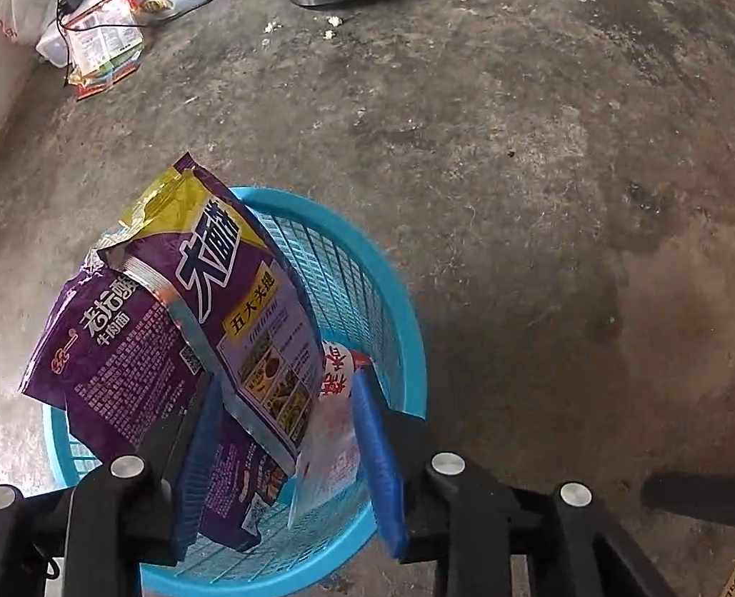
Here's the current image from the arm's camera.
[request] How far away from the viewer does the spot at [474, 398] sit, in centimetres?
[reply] 40.3 centimetres
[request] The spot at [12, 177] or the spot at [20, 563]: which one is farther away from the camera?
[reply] the spot at [12, 177]
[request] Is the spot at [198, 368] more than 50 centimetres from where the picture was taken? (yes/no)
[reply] no
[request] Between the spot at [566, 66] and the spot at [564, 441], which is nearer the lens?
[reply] the spot at [564, 441]
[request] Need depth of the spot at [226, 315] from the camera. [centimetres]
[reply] 22.1 centimetres
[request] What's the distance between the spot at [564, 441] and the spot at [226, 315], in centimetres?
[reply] 33.1 centimetres
